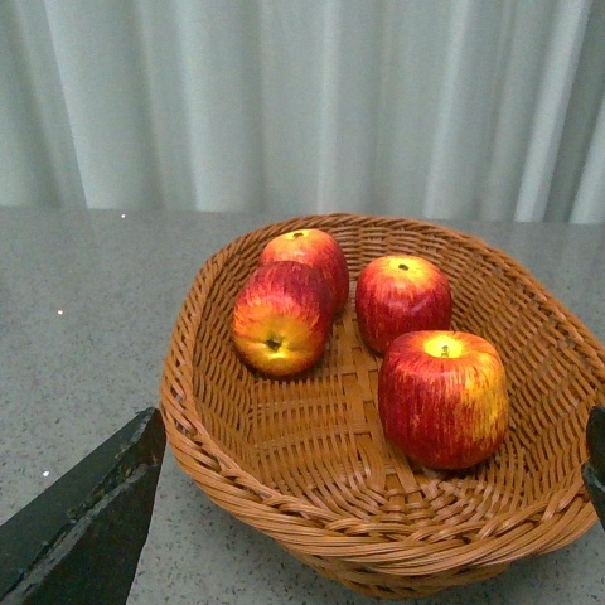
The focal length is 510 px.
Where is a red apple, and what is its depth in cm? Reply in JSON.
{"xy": [441, 377], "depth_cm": 24.0}
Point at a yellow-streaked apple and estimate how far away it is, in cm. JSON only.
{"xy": [281, 308], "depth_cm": 30.7}
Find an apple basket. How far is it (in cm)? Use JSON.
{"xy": [293, 454], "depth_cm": 27.9}
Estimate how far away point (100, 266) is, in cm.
51.6
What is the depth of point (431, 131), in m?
0.633
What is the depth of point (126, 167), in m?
0.669
